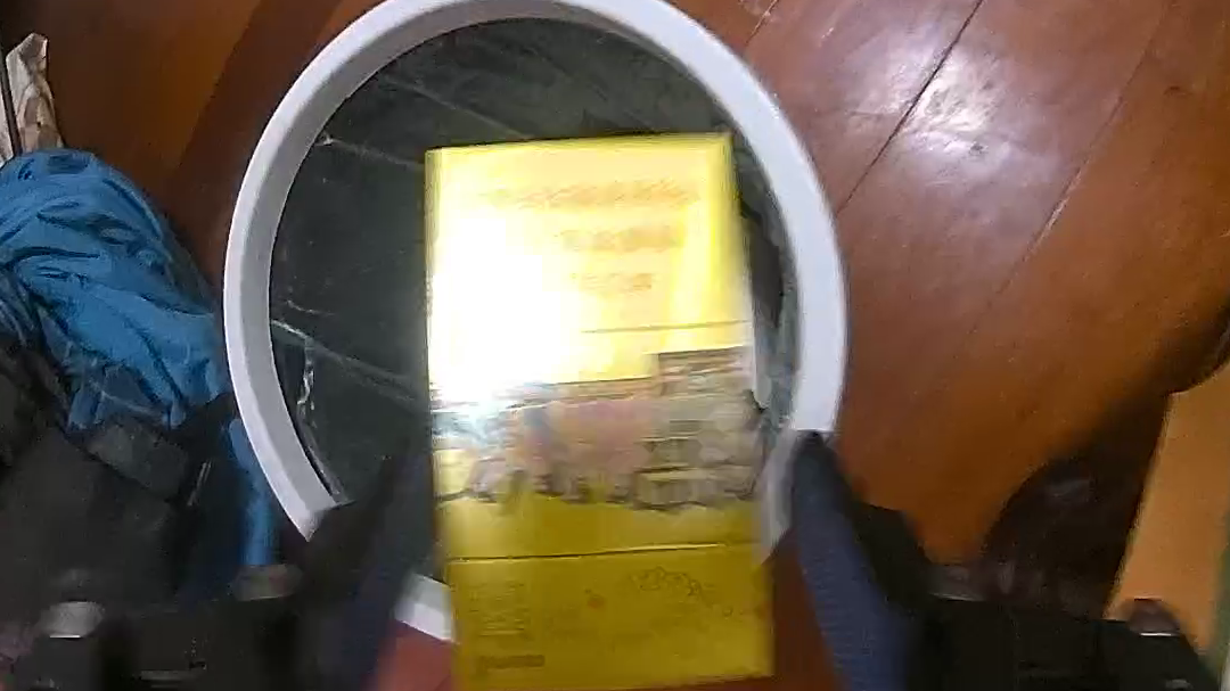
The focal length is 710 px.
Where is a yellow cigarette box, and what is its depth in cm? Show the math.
Position in the image: (587, 298)
Edges: (433, 422), (758, 406)
Size in pixels = √((758 - 433)² + (422 - 406)²) = 325 px
Actual size ≈ 5.7 cm
Depth = focal length · actual size / size in pixels = 710 · 5.7 / 325 = 12.5 cm
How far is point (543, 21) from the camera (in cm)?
24.1
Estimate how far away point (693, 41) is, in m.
0.20
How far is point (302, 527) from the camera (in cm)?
26.2
